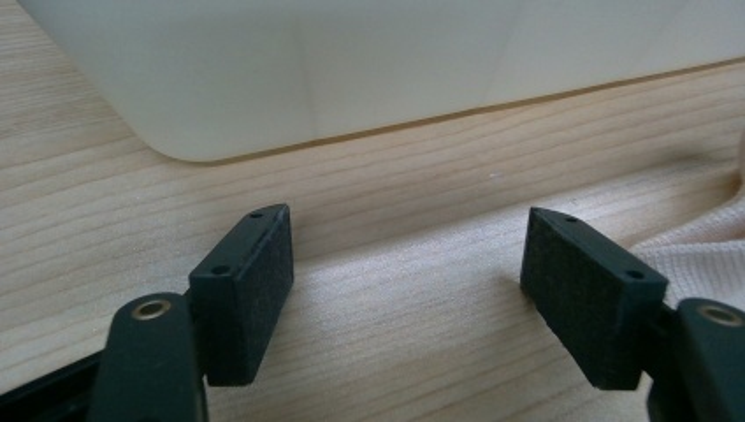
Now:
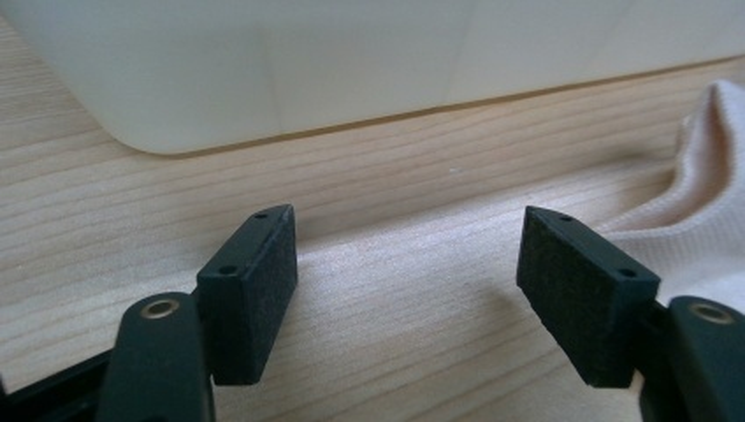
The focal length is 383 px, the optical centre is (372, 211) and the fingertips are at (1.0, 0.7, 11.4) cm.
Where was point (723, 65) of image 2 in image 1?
out of view
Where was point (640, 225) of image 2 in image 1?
[707, 238]
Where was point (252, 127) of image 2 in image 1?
[285, 133]
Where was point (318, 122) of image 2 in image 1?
[353, 125]
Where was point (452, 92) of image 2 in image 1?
[492, 93]
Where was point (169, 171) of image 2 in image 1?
[203, 179]
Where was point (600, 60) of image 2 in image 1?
[651, 55]
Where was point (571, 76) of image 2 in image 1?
[619, 73]
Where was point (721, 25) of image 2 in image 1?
out of view
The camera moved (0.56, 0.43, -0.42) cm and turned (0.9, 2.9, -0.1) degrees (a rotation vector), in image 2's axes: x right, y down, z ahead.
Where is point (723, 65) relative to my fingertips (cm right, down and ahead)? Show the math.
Match in image 1: out of view, so can't triangulate
Estimated depth ≈ 17.2 cm
Right of the camera = (x - centre x) × depth / focal length = (723 - 372) × 17.2 / 383 = 15.8 cm
Down from the camera = (y - centre y) × depth / focal length = (65 - 211) × 17.2 / 383 = -6.6 cm
Offset = (right, down, depth) - fingertips = (15.8, -6.6, 17.2) - (1.0, 0.7, 11.4) = (14.8, -7.3, 5.8) cm
Would closing now pinch that exact spot? no
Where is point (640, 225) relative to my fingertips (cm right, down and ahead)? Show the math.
Match in image 1: (707, 238)
Lens distortion: small
With the camera's turn undone = (707, 238) rotated by (-0.9, -2.9, 0.1) degrees = (675, 243)
Parallax in x = 675 - 640 = 35 px
Pixels from centre = 675 - 372 = 303 px
Depth = (focal length × move right - pixels from centre × move ahead) / parallax = (383 × 0.56 - 303 × (-0.42)) / 35 = (214.48 - (-127.26)) / 35 = 341.74 / 35 = 9.8 cm
Right of the camera = (x - centre x) × depth / focal length = (640 - 372) × 9.8 / 383 = 6.9 cm
Down from the camera = (y - centre y) × depth / focal length = (225 - 211) × 9.8 / 383 = 0.4 cm
Offset = (right, down, depth) - fingertips = (6.9, 0.4, 9.8) - (1.0, 0.7, 11.4) = (5.9, -0.3, -1.6) cm
Would closing now pinch that exact spot? no
